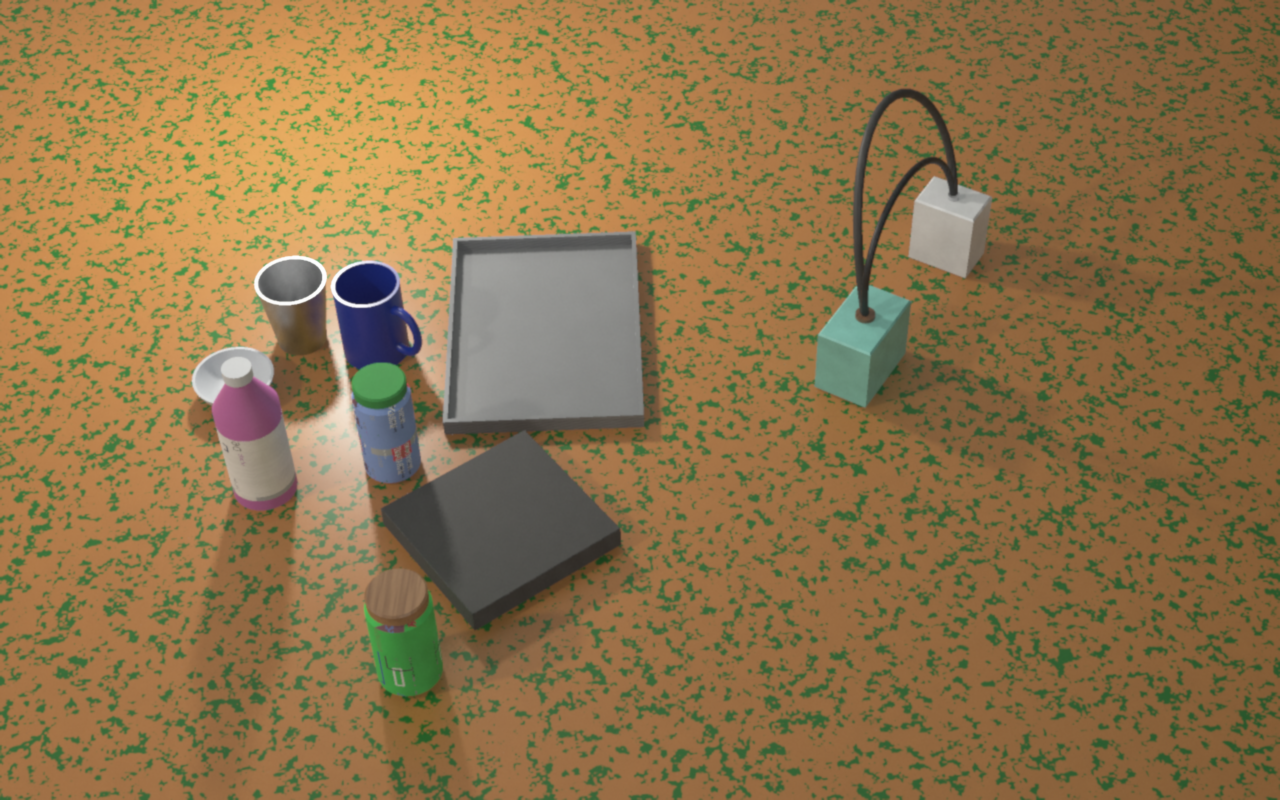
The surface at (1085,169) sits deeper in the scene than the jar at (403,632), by 60 cm.
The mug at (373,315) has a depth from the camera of 205 cm.
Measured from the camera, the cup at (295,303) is 206 cm away.
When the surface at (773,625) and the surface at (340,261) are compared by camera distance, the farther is the surface at (340,261).
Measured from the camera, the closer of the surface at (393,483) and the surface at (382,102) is the surface at (393,483).
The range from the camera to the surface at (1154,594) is 187 cm.
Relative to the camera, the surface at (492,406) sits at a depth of 206 cm.
